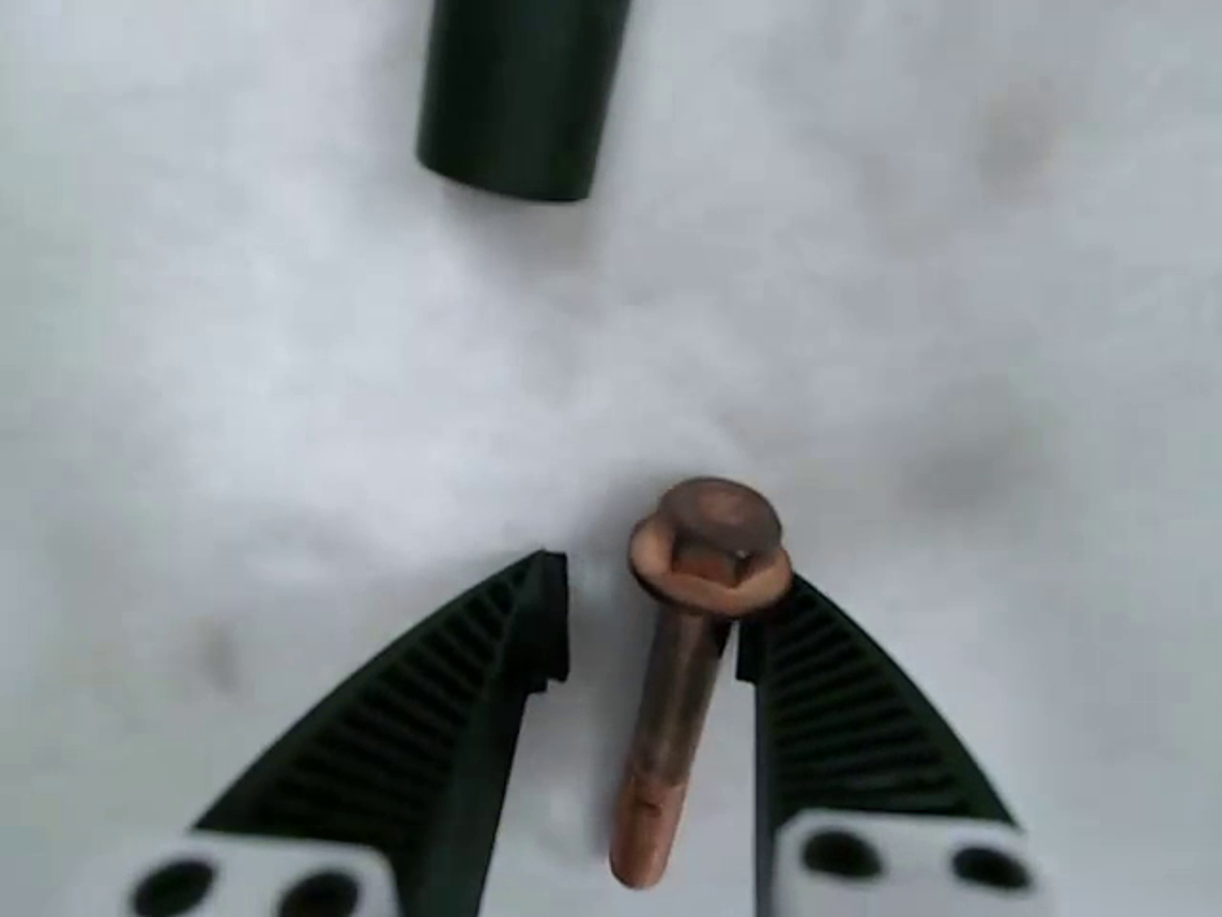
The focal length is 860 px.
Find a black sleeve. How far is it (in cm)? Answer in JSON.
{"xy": [520, 98], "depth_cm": 7.7}
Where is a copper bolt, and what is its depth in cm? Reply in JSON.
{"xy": [688, 669], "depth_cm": 11.4}
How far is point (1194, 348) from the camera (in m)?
0.111
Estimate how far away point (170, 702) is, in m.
0.129
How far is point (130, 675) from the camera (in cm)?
12.6
